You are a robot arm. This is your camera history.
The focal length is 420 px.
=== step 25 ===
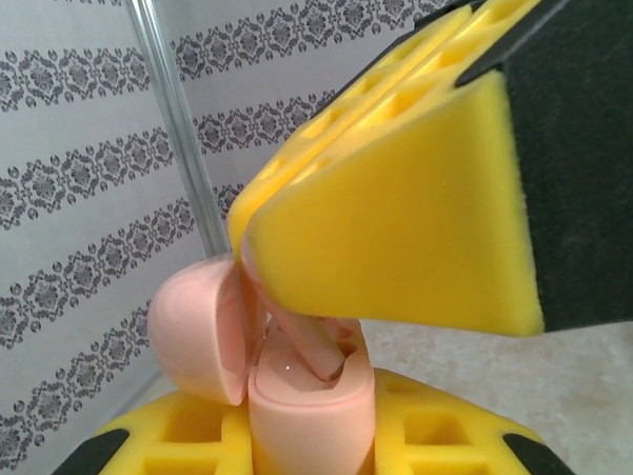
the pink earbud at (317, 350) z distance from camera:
7.0 centimetres
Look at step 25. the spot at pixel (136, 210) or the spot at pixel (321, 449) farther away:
The spot at pixel (136, 210)
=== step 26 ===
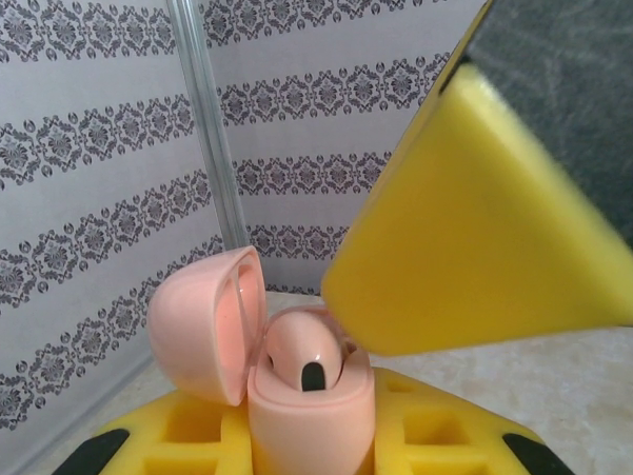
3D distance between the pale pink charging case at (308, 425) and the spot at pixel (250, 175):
75.3 centimetres
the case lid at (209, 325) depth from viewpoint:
6.0 centimetres
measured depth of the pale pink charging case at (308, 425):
5.7 centimetres
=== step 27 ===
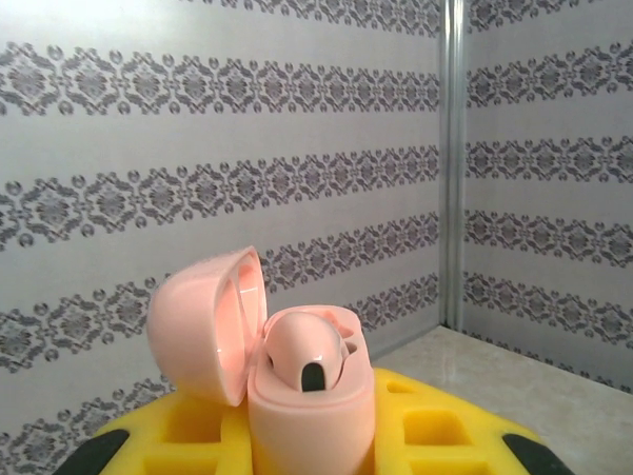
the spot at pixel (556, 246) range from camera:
72.3 centimetres
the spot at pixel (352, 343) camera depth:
7.7 centimetres
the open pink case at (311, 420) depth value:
5.7 centimetres
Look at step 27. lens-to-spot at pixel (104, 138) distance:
46.7 centimetres
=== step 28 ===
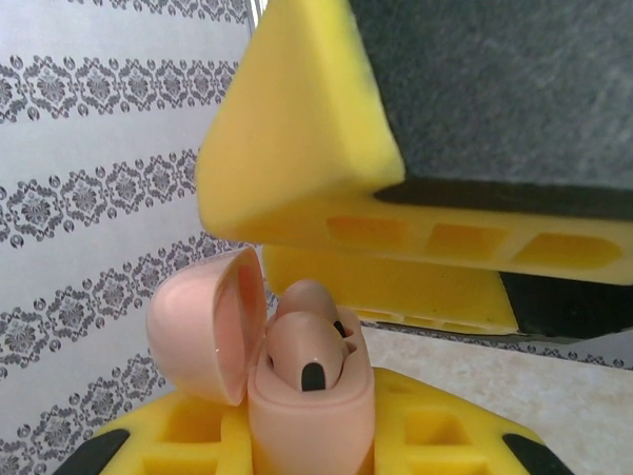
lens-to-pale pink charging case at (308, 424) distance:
5.7 centimetres
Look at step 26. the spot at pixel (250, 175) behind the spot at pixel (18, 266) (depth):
29.8 centimetres
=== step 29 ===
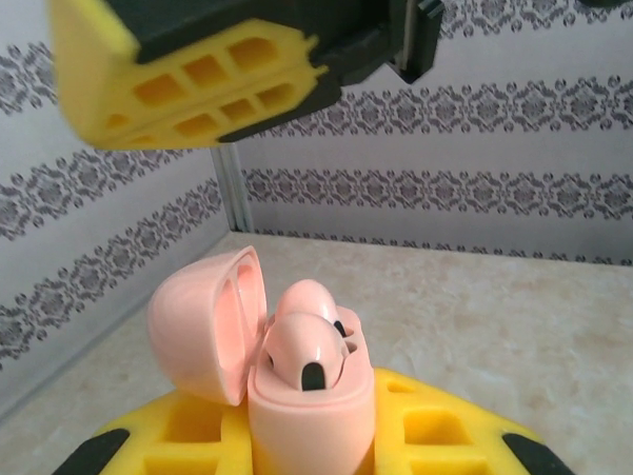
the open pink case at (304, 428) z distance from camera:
5.7 centimetres
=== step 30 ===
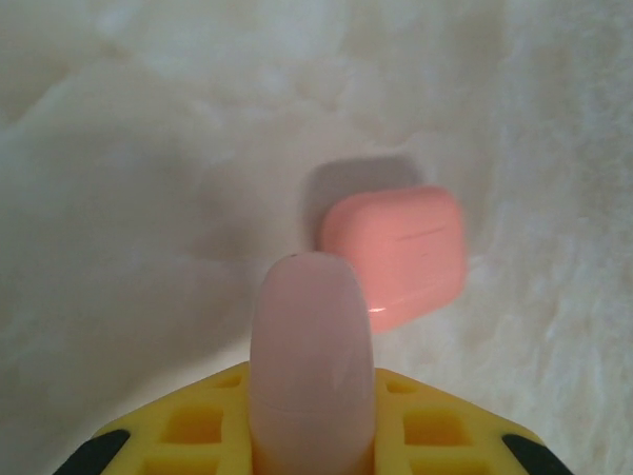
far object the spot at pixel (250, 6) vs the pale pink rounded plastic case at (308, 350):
The spot at pixel (250, 6)
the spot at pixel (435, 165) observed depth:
17.4 centimetres
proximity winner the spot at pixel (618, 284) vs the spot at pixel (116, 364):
The spot at pixel (116, 364)
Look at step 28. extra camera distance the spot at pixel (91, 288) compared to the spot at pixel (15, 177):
7.7 centimetres
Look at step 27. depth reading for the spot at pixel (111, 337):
50.1 centimetres
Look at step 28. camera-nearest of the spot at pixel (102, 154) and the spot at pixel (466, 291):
The spot at pixel (466, 291)
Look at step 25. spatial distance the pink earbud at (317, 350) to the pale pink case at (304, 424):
1.2 centimetres
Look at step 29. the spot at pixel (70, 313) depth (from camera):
56.0 centimetres
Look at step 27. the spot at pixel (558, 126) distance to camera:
68.3 centimetres
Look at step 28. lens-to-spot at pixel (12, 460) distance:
46.0 centimetres
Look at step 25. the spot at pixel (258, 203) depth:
7.0 centimetres
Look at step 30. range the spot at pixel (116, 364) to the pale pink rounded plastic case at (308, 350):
5.8 centimetres
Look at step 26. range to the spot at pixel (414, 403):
7.1 centimetres
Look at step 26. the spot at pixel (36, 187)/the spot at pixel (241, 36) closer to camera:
The spot at pixel (36, 187)
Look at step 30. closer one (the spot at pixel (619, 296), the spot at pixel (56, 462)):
The spot at pixel (56, 462)
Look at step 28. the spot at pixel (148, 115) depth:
59.3 centimetres
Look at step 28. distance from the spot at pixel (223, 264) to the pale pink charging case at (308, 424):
3.1 centimetres
